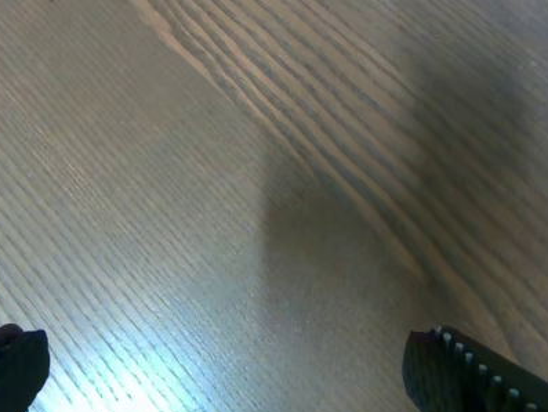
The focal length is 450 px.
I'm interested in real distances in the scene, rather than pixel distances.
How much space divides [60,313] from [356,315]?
6.24 inches

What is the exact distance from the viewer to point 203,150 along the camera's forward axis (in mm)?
252

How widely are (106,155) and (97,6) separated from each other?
98mm

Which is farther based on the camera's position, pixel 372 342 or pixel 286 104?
pixel 286 104

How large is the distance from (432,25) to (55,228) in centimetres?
24.8

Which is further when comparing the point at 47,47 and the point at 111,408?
the point at 47,47

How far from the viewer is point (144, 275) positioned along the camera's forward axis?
23.9 centimetres

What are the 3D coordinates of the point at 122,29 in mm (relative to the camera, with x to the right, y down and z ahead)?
(-94, -108, 265)

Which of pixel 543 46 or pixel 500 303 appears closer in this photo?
pixel 500 303

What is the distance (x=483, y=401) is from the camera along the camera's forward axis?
0.258 ft

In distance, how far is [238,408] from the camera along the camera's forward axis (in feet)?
0.750

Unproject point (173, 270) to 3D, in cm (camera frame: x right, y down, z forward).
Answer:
(-5.5, 3.5, 24.0)

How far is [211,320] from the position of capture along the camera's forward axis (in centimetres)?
23.6

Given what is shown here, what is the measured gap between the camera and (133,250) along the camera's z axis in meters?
0.241

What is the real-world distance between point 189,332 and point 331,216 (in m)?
0.098

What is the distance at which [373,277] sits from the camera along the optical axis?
0.243 m

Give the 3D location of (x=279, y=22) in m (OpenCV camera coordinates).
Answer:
(0.003, -0.110, 0.268)

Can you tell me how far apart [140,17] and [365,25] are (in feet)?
0.447

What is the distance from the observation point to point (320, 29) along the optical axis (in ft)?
0.878

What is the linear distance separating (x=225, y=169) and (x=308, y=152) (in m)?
0.047

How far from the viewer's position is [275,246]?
24.4 cm
